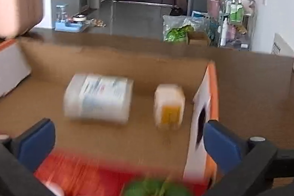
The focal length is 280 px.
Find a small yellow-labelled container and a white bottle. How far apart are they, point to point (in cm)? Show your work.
Small yellow-labelled container: at (169, 110), depth ≈ 34.4 cm
White bottle: at (98, 100), depth ≈ 34.7 cm
Difference in the image plane ≈ 9.0 cm
Depth difference = 34.7 - 34.4 = 0.3 cm
Straight-line distance = √(difference in the image plane² + depth difference²) = √(9.0² + 0.3²) = 9.0 cm
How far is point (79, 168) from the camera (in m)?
0.215
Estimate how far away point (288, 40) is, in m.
1.238
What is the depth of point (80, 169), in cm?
21.5
